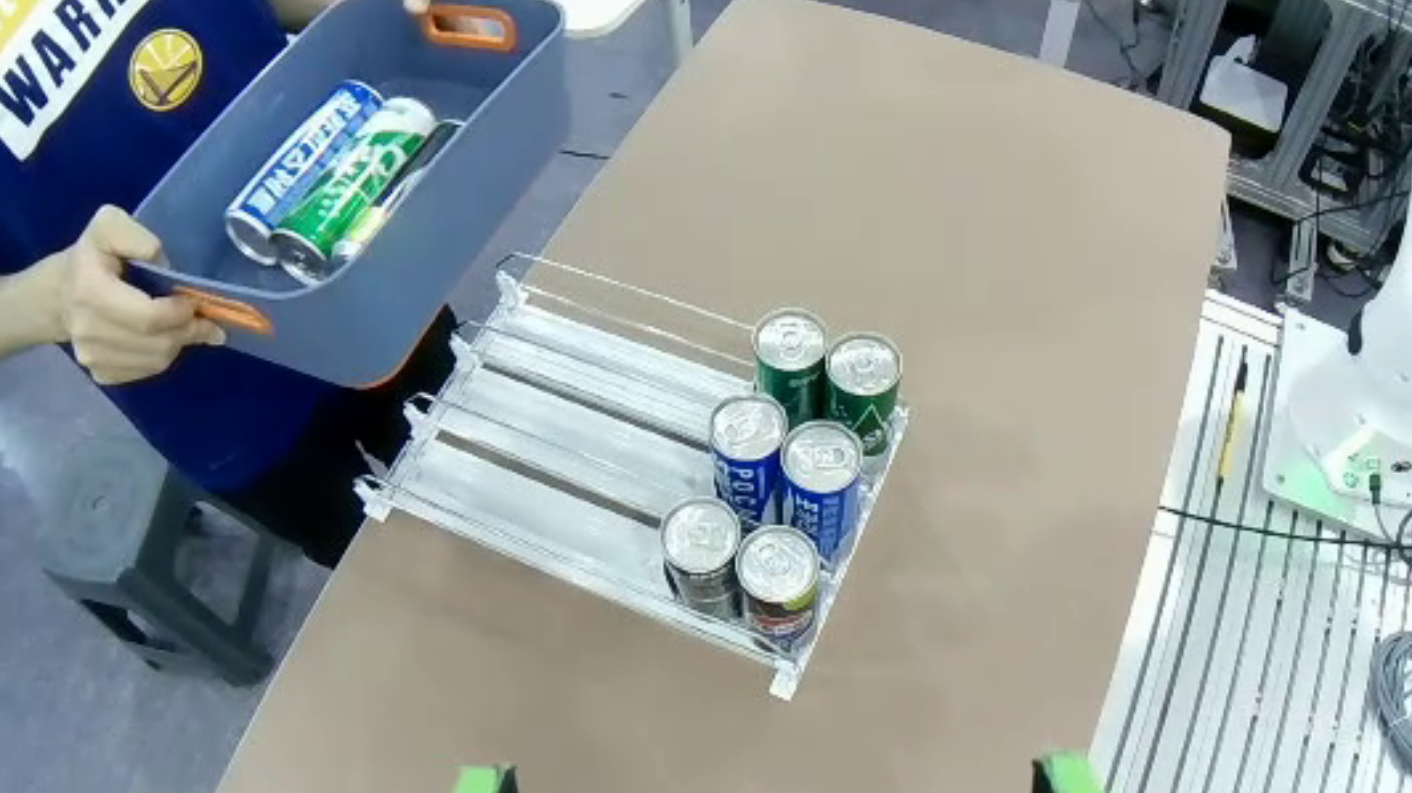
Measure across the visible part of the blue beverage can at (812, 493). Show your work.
Actual size ≈ 4.5 cm
Edge pixels: (786, 493), (858, 493)
Size in the image = 858 − 786 = 72 px
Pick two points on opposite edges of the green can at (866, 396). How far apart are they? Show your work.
Actual size ≈ 4.4 cm
Edge pixels: (829, 396), (895, 396)
Size in the image = 895 − 829 = 66 px
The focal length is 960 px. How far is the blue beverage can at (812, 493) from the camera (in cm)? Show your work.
Depth = focal length × actual size ÷ size in the image = 960 × 4.5 ÷ 72 = 60.0 cm
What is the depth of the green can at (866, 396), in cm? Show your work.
Depth = focal length × actual size ÷ size in the image = 960 × 4.4 ÷ 66 = 64.0 cm
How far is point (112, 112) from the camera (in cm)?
51.2
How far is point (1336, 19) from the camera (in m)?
1.455
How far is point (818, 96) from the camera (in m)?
0.952
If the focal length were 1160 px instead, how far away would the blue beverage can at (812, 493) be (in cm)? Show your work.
Depth = focal length × actual size ÷ size in the image = 1160 × 4.5 ÷ 72 = 72.5 cm
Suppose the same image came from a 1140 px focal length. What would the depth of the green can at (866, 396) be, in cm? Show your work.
Depth = focal length × actual size ÷ size in the image = 1140 × 4.4 ÷ 66 = 76.0 cm
